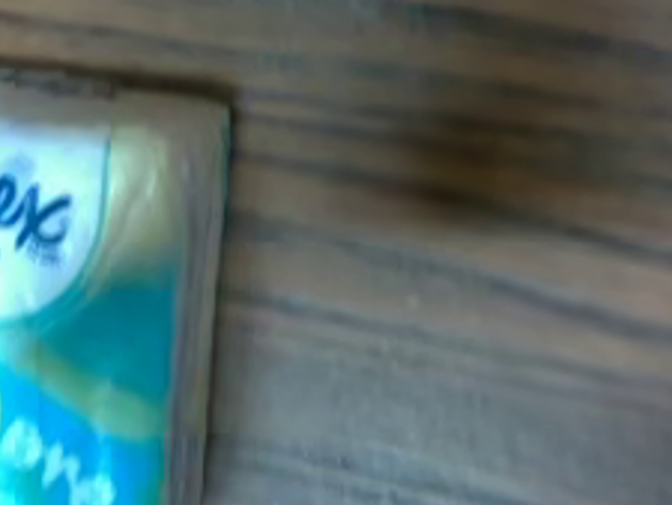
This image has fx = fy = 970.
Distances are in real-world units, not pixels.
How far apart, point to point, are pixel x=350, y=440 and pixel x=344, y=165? 39 millimetres
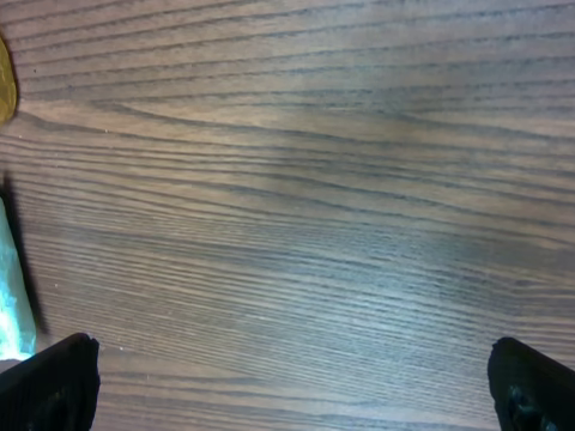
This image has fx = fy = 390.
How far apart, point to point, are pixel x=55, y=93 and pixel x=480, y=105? 206 millimetres
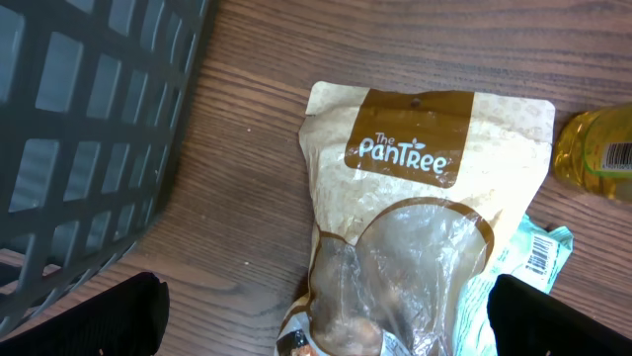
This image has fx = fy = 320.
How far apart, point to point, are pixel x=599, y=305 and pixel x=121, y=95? 341 millimetres
